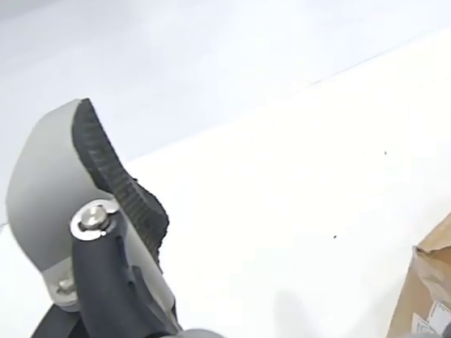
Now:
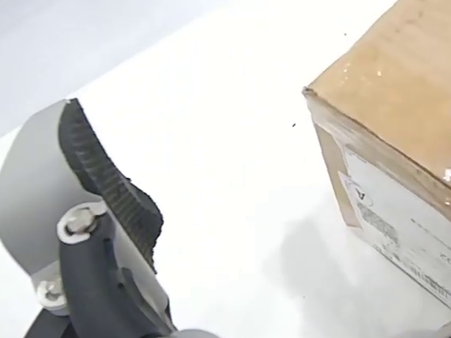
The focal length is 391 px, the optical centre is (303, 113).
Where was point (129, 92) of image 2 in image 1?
[172, 178]
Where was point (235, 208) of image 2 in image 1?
[271, 320]
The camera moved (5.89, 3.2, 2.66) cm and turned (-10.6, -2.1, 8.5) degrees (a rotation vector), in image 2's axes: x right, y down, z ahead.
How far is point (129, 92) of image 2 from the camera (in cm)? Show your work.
Same point in image 1: (172, 178)
Lens distortion: small
Without the rotation = (172, 178) rotated by (10.6, 2.1, -8.5) degrees = (195, 122)
Parallax in x = 195 − 129 = 66 px
Pixels from centre = 195 − 303 = -108 px
Depth = (focal length × move right − pixels from centre × move ahead) / parallax = (391 × 5.89 − (-108) × 2.66) / 66 = (2302.99 − (-287.28)) / 66 = 2590.27 / 66 = 39.2 cm
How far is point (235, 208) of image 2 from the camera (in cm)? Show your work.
Same point in image 1: (271, 320)
Lens distortion: small
Without the rotation = (271, 320) rotated by (10.6, 2.1, -8.5) degrees = (311, 236)
Parallax in x = 311 − 235 = 76 px
Pixels from centre = 311 − 303 = 8 px
Depth = (focal length × move right − pixels from centre × move ahead) / parallax = (391 × 5.89 − 8 × 2.66) / 76 = (2302.99 − 21.28) / 76 = 2281.71 / 76 = 30.0 cm
